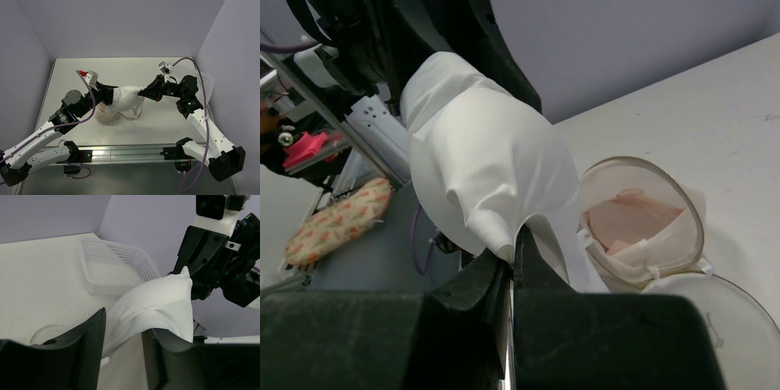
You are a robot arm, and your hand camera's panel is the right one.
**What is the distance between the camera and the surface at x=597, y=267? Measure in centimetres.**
~42.0 cm.

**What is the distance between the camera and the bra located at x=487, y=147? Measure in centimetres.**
~14.5 cm.

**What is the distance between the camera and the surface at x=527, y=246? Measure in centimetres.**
~11.5 cm.

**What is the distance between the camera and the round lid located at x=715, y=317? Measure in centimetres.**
~38.3 cm.

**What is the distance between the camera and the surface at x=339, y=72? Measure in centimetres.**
~30.2 cm.

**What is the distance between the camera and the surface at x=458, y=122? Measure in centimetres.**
~15.3 cm.

